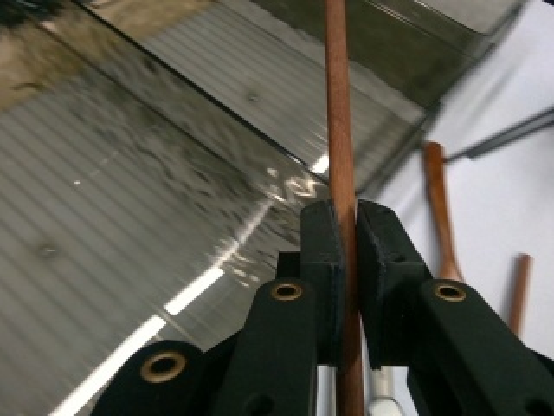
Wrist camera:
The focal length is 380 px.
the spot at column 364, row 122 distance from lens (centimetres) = 30
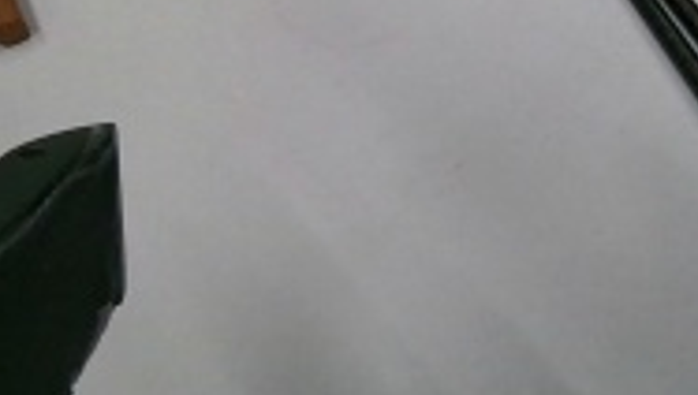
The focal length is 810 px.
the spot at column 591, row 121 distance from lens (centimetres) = 16
